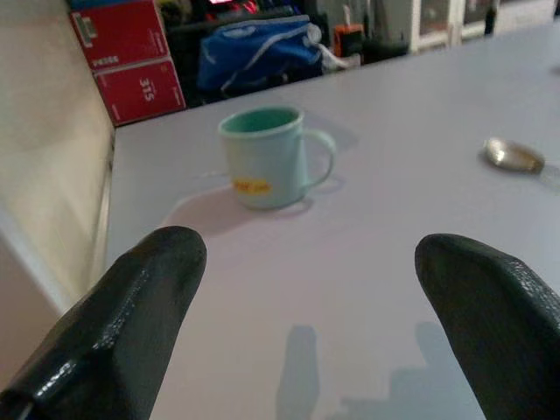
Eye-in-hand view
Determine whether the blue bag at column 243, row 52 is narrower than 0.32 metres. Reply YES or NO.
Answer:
YES.
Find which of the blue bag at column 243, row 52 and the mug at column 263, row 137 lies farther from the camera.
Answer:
blue bag
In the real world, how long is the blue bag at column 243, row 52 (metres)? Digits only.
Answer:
0.282
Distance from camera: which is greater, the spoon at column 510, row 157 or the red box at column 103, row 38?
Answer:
red box
